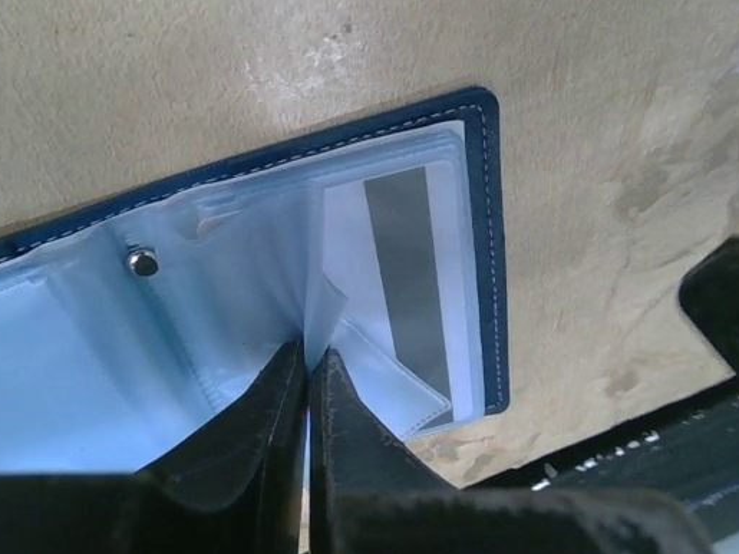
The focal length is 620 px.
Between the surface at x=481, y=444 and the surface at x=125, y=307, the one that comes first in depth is the surface at x=125, y=307.
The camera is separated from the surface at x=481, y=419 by 20 centimeters.
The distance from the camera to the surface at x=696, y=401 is 24 centimeters.
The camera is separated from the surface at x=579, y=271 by 18 centimeters.
